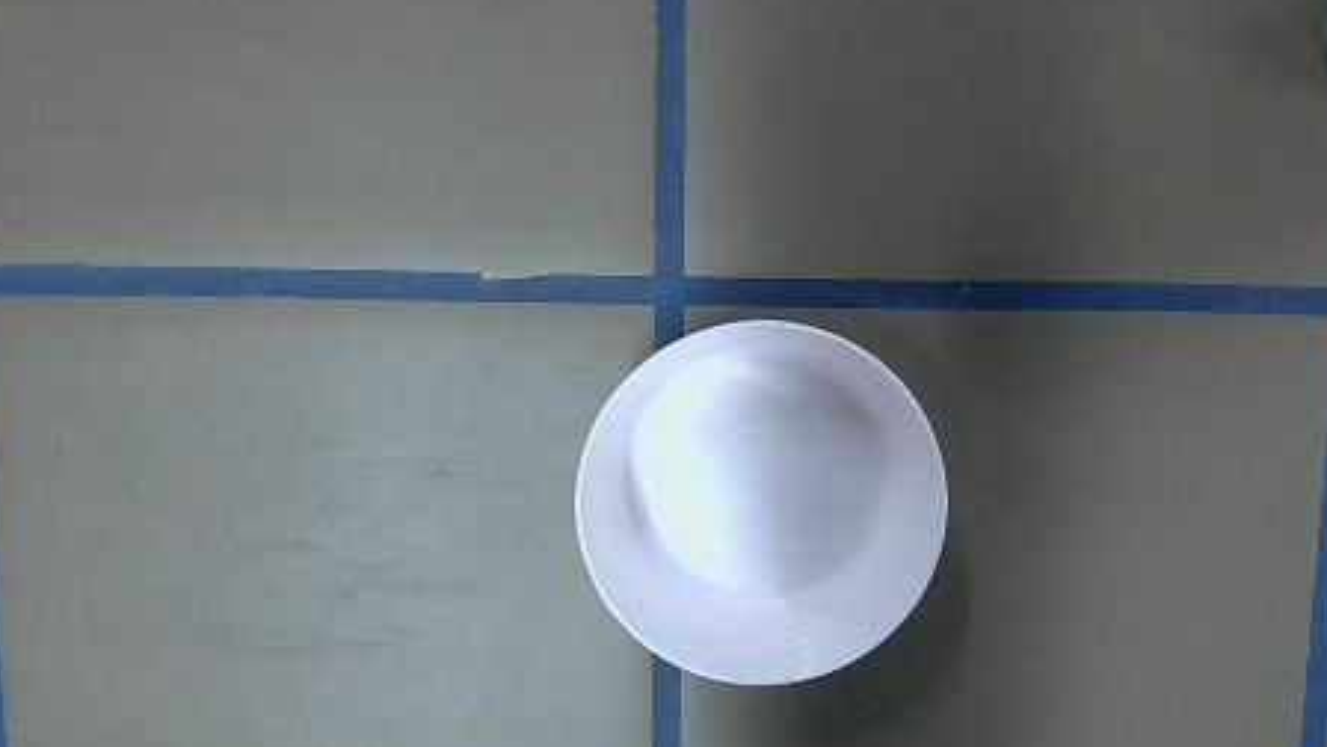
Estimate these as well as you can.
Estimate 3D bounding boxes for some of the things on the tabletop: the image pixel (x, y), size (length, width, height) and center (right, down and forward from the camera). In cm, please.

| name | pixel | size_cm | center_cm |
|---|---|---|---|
| white bowl | [759, 502] | [12.0, 11.7, 3.2] | [3.4, 4.2, 46.7] |

